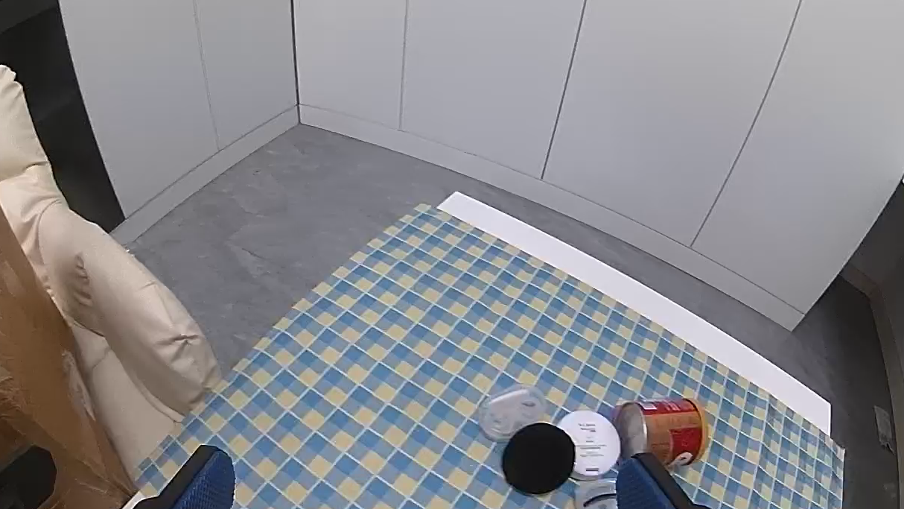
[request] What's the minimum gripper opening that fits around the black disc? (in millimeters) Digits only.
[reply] 54
